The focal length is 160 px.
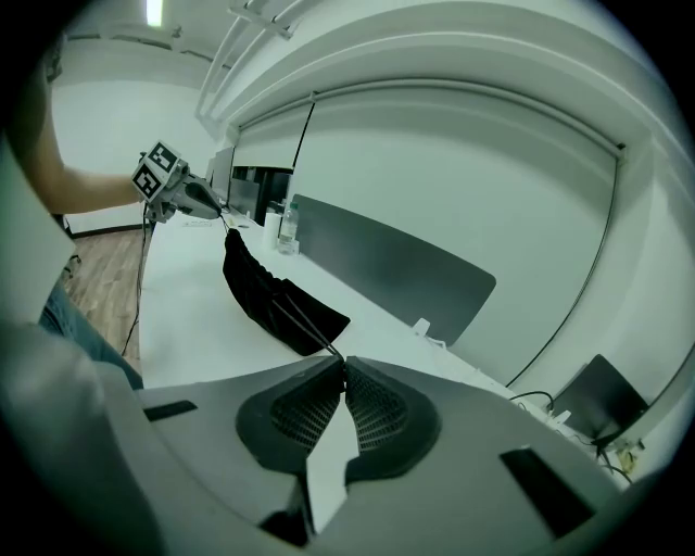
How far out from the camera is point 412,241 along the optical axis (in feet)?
1.40

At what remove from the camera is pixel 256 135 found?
4.670 ft

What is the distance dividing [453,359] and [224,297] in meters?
0.64

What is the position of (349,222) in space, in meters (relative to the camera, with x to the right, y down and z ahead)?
(0.010, -0.184, 0.538)

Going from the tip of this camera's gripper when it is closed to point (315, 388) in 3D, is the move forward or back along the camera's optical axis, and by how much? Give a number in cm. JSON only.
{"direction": "back", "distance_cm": 2.8}

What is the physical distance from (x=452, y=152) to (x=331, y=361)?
81.4 centimetres

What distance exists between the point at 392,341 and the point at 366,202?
0.66 meters

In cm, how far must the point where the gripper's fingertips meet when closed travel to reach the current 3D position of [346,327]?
31.2

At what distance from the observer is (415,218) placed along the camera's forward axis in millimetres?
650

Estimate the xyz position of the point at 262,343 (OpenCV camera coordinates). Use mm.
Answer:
(-163, 130, 285)

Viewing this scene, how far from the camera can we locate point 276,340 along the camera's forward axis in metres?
0.30

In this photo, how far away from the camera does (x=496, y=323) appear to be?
19.86 inches

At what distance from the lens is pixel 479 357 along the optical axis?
0.55m

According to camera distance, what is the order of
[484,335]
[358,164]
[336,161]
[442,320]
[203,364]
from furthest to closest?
[336,161], [358,164], [484,335], [442,320], [203,364]

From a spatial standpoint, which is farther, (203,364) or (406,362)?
(406,362)

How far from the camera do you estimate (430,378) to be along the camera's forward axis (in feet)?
0.23

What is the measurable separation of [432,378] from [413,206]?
716 mm

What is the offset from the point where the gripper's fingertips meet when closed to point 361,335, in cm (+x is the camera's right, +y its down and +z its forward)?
(4.4, 9.4, 29.2)

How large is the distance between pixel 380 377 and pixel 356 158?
3.180ft

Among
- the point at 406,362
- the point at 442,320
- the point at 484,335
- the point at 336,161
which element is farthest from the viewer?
the point at 336,161

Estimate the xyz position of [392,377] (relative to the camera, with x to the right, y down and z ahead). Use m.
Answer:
(0.024, 0.052, 0.075)

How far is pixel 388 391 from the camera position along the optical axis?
0.07m

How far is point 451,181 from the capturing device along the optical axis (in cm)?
53.3

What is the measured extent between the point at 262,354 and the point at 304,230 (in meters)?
0.54

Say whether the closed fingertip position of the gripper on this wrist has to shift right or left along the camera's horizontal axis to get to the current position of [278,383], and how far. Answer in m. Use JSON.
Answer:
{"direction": "left", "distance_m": 0.025}

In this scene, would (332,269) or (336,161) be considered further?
(336,161)

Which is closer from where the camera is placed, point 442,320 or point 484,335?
point 442,320
